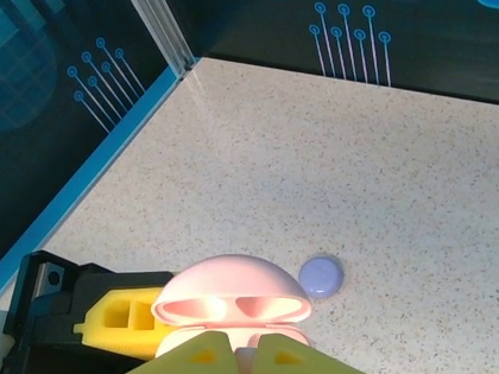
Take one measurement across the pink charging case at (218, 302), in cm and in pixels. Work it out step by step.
Actual size ~ 4.7 cm
Edge pixels: (152, 308), (307, 296)
Size in the image = sqrt((307 - 152)**2 + (308 - 296)**2) = 155 px
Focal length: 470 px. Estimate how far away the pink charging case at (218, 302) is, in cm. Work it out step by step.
Depth = focal length * actual size / size in the image = 470 * 4.7 / 155 = 14.3 cm
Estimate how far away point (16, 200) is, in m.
0.76
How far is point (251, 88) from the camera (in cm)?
79.9
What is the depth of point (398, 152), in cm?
61.8
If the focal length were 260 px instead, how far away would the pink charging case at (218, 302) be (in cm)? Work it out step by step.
Depth = focal length * actual size / size in the image = 260 * 4.7 / 155 = 7.9 cm
